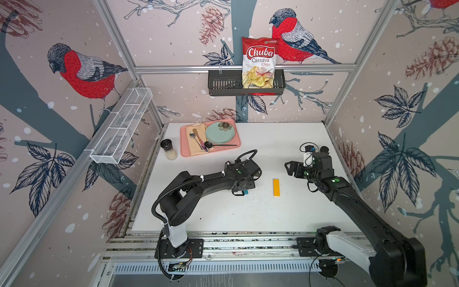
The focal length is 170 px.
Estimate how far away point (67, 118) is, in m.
0.593
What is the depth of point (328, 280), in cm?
67.9
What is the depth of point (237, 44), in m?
0.879
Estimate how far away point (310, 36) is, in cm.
85.1
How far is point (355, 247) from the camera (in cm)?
52.4
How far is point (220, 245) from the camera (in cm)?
76.1
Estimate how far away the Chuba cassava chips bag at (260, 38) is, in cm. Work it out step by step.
Physical span ~ 18.2 cm
Edge pixels: (242, 36), (279, 39)
Span in the image = sqrt((279 - 242)**2 + (39 - 36)**2) = 37 px
Distance = focal length * physical span / span in the image = 170 * 18.2 / 37 = 83.6 cm
